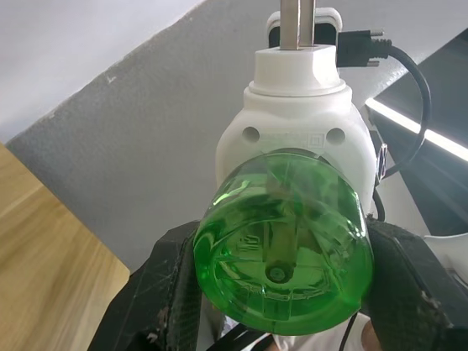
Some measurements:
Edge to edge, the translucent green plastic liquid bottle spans 4.1 cm.
